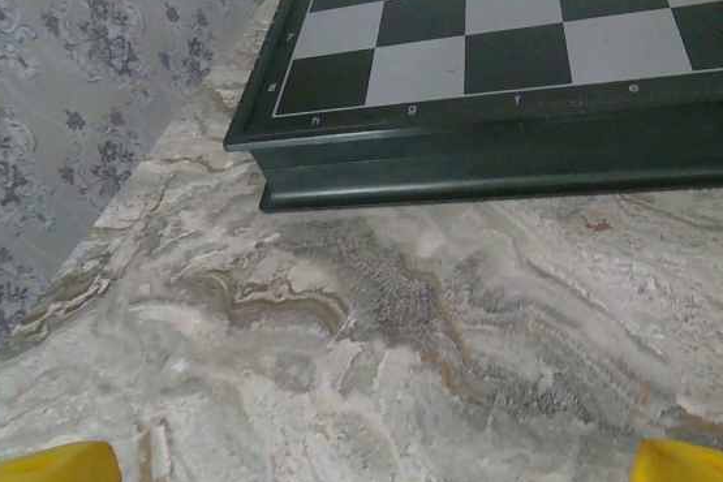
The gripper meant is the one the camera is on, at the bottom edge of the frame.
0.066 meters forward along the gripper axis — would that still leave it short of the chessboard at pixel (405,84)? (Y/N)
Y
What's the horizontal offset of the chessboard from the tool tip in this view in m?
0.014 meters right
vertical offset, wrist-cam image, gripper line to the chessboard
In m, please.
0.054 meters up
